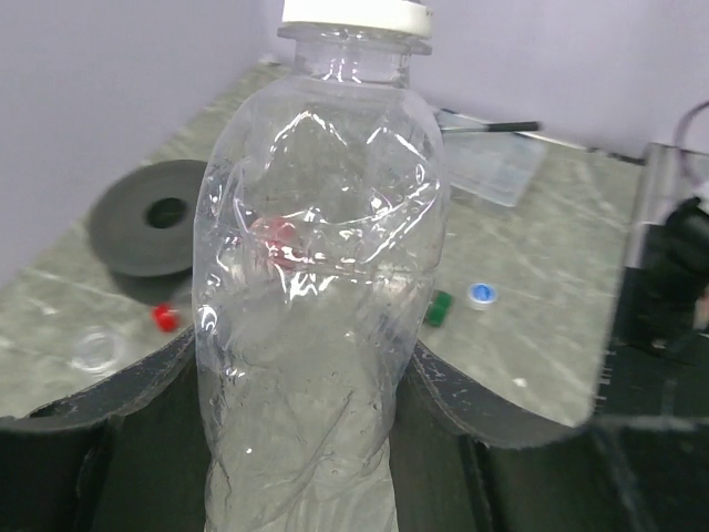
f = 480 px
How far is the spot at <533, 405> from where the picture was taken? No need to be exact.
20 inches

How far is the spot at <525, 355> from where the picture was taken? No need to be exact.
22 inches

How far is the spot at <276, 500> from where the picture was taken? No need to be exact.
4 inches

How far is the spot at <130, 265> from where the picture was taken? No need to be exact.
21 inches

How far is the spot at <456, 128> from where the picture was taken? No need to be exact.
30 inches

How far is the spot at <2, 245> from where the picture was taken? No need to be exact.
23 inches

